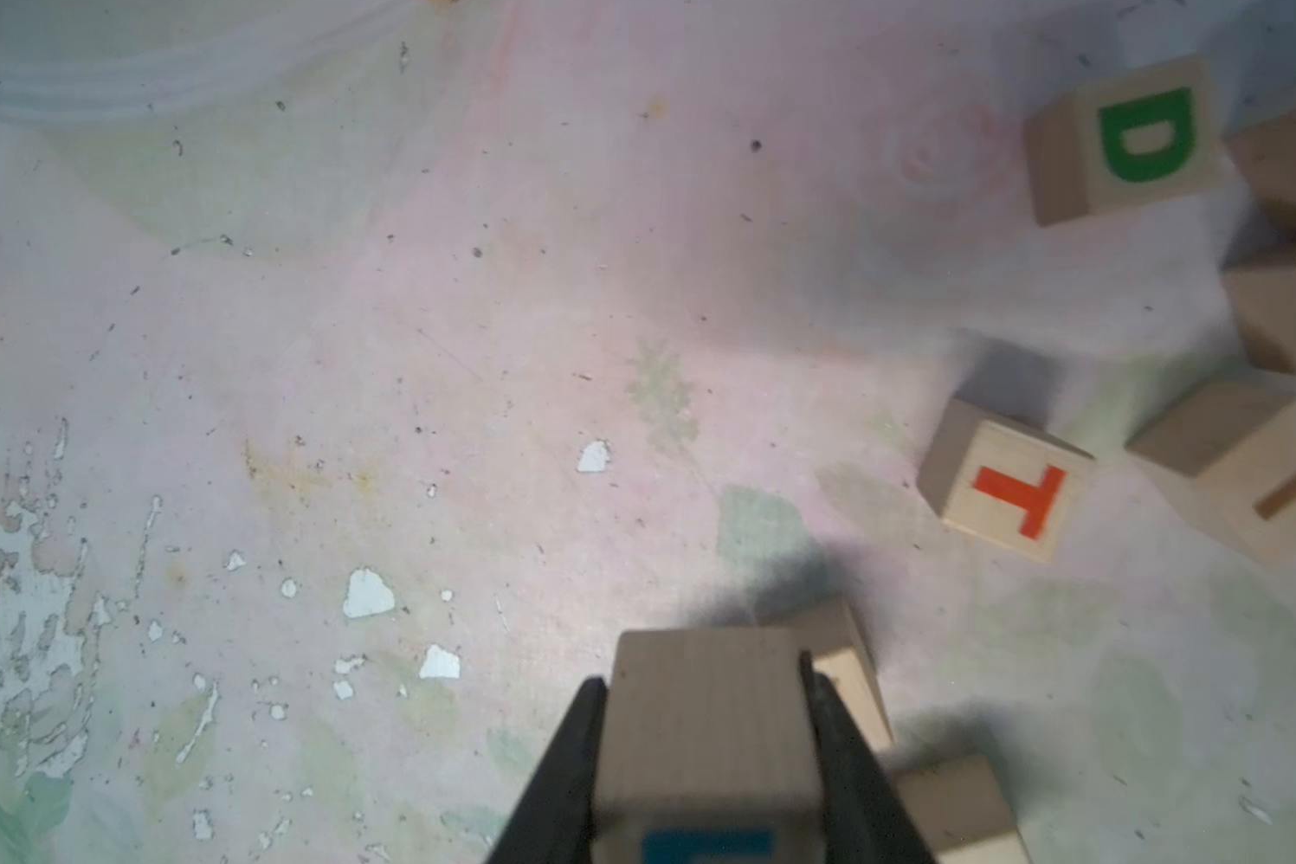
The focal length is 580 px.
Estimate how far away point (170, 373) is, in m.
0.215
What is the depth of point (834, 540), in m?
0.187
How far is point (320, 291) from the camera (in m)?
0.203
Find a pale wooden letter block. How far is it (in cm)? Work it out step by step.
Pixel: (710, 777)
Edge pixels: (599, 747), (815, 747)
Apparent span = 815 - 599 = 216 px
Real span ≈ 2.8 cm
Depth = focal length · real span / apparent span = 580 · 2.8 / 216 = 7.5 cm
